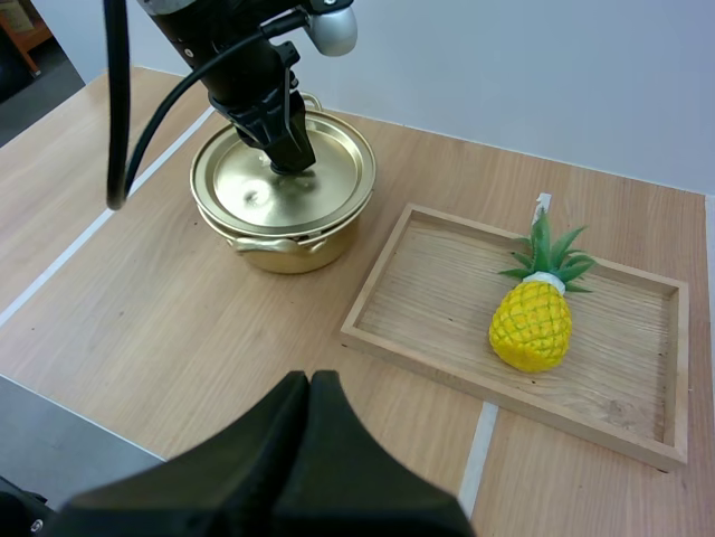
camera-to-tray at column 447, row 303 distance ... 15 inches.
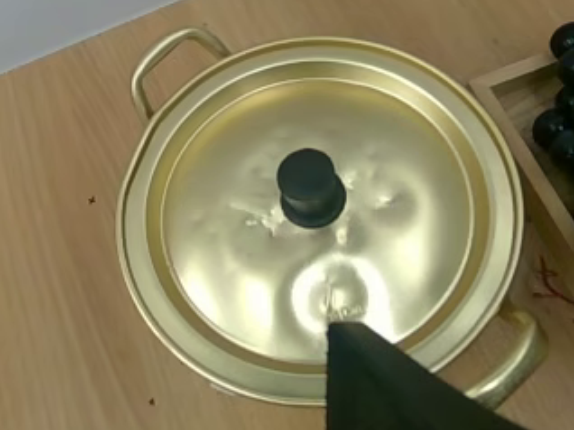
camera-to-black knob at column 311, row 185 distance ... 11 inches.
